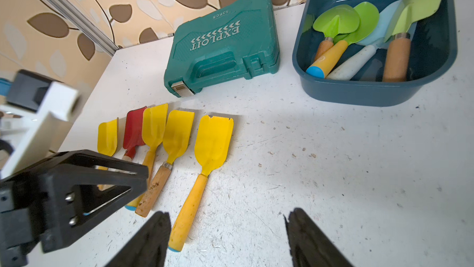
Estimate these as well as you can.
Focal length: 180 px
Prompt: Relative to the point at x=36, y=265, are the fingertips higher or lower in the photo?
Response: Higher

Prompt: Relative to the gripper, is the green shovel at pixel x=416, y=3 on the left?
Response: Nope

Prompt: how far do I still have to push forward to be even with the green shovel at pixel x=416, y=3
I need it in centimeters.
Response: 20.6cm

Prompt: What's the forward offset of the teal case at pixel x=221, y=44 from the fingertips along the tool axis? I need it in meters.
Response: 0.315m

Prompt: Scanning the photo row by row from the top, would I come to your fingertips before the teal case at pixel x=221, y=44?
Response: Nope

